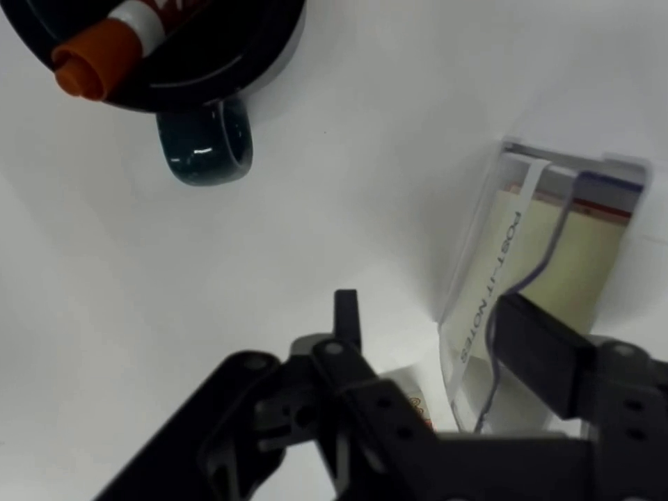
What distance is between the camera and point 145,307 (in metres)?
0.301

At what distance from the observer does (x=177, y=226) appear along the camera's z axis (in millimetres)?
287

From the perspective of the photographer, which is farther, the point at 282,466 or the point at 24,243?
the point at 282,466

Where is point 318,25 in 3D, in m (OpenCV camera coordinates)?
(-0.008, -0.113, 0.257)

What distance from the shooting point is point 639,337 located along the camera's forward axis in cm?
16.3

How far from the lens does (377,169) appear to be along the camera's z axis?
28.0 cm

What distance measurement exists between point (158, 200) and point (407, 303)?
15.4cm

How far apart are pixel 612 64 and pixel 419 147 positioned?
0.352ft

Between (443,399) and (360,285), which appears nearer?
(360,285)

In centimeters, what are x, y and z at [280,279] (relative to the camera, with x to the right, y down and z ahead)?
(-3.1, 1.7, 29.8)

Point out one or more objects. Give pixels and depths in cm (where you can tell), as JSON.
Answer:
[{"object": "white table", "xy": [133, 291], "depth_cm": 29.8}, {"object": "yellow notes", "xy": [589, 253]}, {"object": "clear Post-it box", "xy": [541, 229]}]

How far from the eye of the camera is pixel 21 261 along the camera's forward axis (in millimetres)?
291

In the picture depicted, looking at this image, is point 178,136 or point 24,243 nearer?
point 178,136

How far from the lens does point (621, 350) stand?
0.405 feet

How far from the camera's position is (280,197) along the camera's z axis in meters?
0.283

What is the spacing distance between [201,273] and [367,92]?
13.8 cm

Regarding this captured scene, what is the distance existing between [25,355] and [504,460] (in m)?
0.309

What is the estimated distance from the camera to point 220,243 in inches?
11.44
